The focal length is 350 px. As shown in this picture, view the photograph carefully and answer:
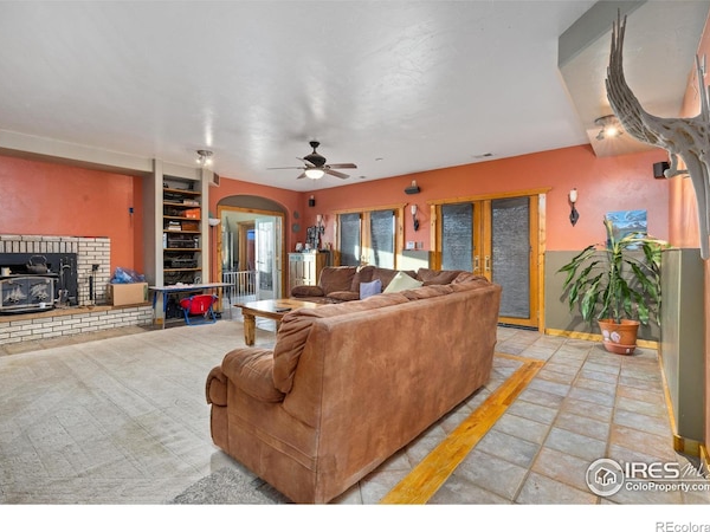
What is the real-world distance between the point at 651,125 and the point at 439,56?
1.61 metres

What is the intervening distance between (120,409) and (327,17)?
3104 mm

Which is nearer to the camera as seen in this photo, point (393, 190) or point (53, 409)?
point (53, 409)

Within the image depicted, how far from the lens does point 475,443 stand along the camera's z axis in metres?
2.10

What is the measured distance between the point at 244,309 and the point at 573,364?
3.71 m

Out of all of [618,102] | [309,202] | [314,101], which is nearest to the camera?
[618,102]

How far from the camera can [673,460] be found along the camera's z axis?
1978 mm

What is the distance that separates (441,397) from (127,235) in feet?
19.4

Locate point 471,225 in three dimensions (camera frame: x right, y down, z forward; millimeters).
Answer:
(1957, -687, 5858)

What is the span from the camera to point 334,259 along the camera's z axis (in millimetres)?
7915

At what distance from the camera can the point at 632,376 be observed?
10.7 feet

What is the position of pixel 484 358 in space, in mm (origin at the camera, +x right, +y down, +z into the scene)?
(1078, 772, 2902)

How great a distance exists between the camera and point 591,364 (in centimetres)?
363

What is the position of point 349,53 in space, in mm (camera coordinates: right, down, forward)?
(-41, -1613, 2640)

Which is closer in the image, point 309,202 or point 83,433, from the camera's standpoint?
point 83,433

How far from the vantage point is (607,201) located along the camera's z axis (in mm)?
4672

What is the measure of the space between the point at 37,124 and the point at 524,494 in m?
5.86

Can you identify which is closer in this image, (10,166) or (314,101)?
(314,101)

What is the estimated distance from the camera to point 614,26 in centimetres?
185

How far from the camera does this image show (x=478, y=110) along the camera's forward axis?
372 cm

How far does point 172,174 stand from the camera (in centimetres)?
592

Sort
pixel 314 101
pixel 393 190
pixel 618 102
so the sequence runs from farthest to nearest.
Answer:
1. pixel 393 190
2. pixel 314 101
3. pixel 618 102

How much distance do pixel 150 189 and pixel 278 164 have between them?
84.6 inches
